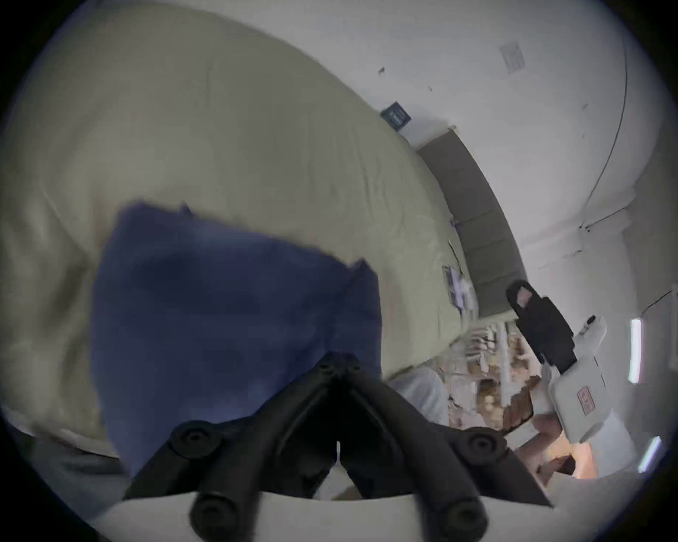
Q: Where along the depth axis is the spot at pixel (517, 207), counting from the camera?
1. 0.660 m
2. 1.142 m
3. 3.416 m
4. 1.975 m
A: 4
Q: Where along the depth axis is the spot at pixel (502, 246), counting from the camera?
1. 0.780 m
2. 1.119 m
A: 1
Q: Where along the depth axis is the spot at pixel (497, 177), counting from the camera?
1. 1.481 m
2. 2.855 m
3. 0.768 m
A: 1
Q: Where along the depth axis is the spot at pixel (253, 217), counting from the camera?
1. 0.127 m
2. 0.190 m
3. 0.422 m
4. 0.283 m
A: 2
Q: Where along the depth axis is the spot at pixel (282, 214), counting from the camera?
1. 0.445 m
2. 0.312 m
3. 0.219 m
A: 3
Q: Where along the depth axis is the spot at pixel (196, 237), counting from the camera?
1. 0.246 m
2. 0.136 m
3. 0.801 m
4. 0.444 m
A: 2
